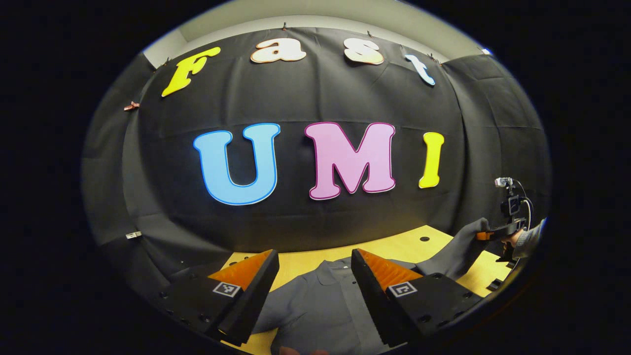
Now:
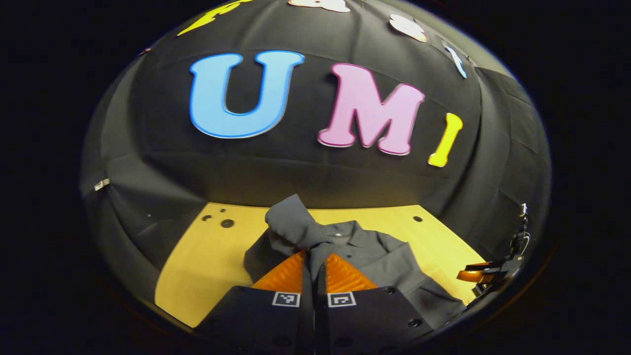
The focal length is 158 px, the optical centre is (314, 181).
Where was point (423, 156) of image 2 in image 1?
[411, 182]
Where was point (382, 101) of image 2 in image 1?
[356, 149]
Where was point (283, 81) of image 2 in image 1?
[270, 153]
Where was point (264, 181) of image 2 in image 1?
[276, 233]
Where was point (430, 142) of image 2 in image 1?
[414, 168]
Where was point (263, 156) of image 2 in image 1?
[271, 214]
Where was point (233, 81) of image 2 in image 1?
[231, 157]
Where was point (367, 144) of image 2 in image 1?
[352, 190]
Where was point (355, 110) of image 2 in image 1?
[334, 165]
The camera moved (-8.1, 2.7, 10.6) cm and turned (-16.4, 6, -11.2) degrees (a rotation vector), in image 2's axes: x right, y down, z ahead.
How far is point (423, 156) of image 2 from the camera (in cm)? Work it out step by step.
In image 1: (411, 182)
Lens distortion: too large to triangulate
Estimated depth ≈ 55.6 cm
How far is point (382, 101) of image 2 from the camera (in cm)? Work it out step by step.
In image 1: (356, 149)
Lens distortion: too large to triangulate
Estimated depth ≈ 40.8 cm
